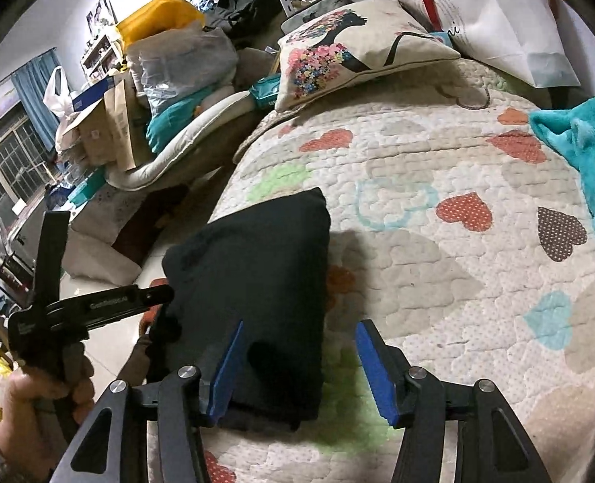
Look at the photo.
Between the point at x=483, y=340 and the point at x=272, y=320, how far is it, in cm? A rough figure will do.

I'd say 15 cm.

Find the flower-print pillow and give the pixel. If something is missing from the image, reply "missing".

x=344, y=51

